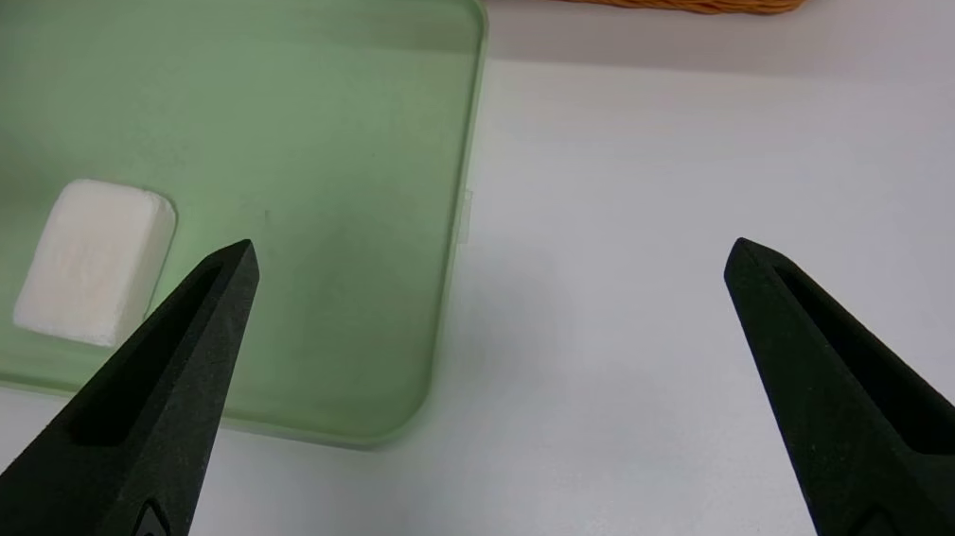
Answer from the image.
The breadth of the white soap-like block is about 0.063 m.
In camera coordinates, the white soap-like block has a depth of 0.313 m.
